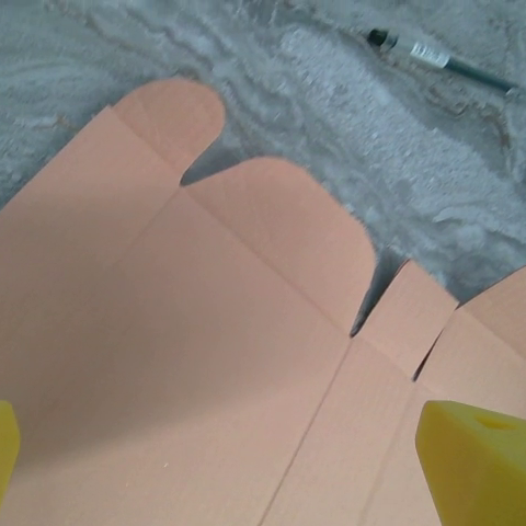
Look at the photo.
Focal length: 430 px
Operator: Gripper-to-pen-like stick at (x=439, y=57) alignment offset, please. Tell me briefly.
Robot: Slide 5.3 in right and 2.9 in up.
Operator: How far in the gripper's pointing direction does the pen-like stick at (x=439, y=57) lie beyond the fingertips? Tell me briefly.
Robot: 8.7 in more.
